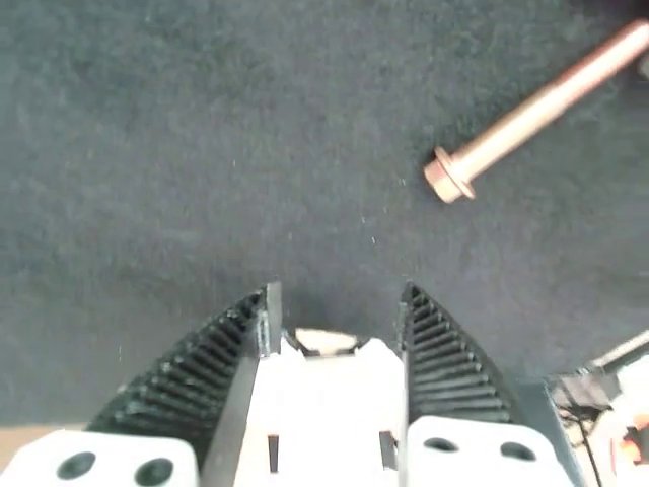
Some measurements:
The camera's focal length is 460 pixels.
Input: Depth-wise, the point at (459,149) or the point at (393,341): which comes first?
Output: The point at (459,149).
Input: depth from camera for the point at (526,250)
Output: 18.6 centimetres.
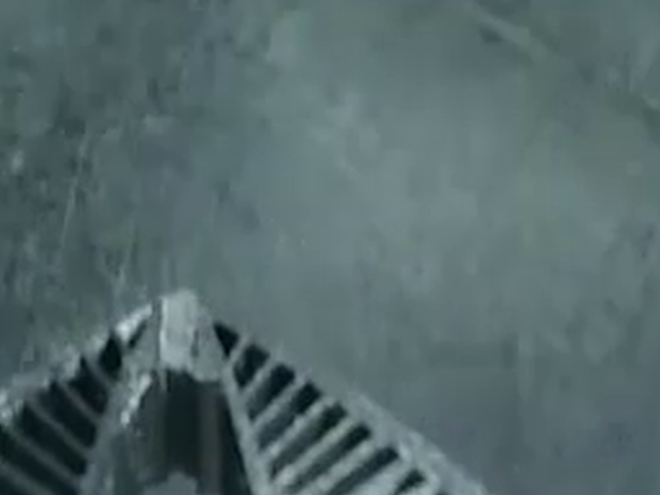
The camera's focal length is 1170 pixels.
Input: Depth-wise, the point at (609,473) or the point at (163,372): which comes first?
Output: The point at (163,372).
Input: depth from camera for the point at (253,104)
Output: 17.6 centimetres.
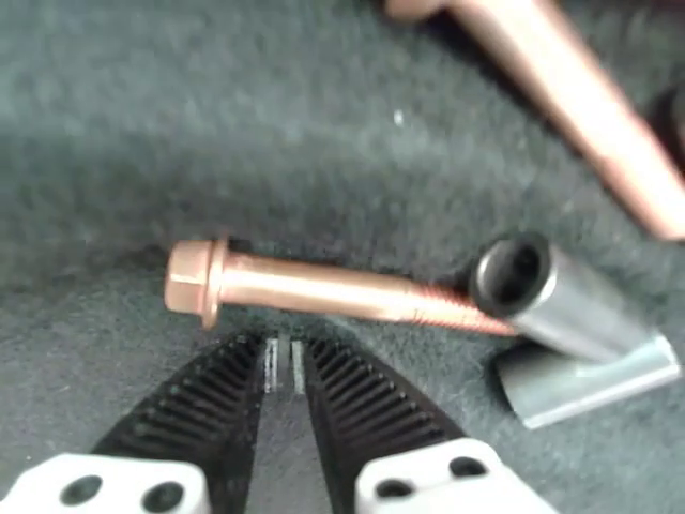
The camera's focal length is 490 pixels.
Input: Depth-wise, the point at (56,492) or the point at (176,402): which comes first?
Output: The point at (56,492).
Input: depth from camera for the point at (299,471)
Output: 14.5 centimetres.
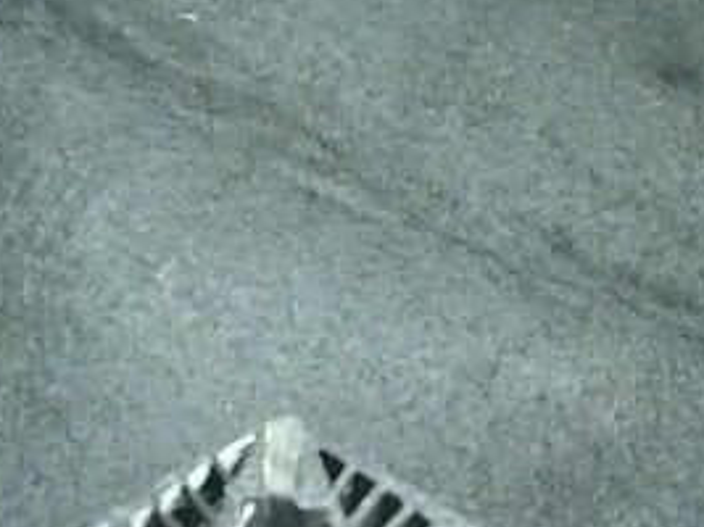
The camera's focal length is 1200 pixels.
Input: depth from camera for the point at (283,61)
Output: 20.3 centimetres.
